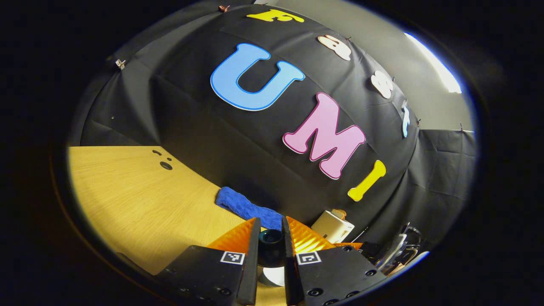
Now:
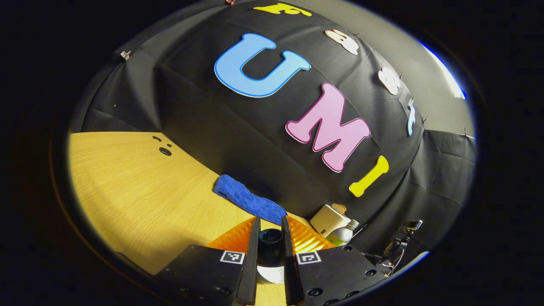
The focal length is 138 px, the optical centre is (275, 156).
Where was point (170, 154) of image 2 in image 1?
[171, 168]
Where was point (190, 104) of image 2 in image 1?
[188, 118]
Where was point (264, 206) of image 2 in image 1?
[265, 216]
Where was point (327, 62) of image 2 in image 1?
[320, 71]
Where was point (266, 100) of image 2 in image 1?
[262, 112]
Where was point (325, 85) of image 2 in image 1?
[320, 94]
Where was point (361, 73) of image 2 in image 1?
[354, 79]
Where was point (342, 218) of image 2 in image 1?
[343, 222]
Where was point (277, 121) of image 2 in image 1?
[274, 133]
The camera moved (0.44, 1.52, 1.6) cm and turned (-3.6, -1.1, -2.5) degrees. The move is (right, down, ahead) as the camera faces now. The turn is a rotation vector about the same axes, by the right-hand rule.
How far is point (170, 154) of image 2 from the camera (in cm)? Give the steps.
Same point in image 1: (171, 168)
Lens distortion: too large to triangulate
Depth: about 41.1 cm
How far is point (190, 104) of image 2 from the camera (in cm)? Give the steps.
Same point in image 1: (188, 118)
Lens distortion: too large to triangulate
Depth: about 44.9 cm
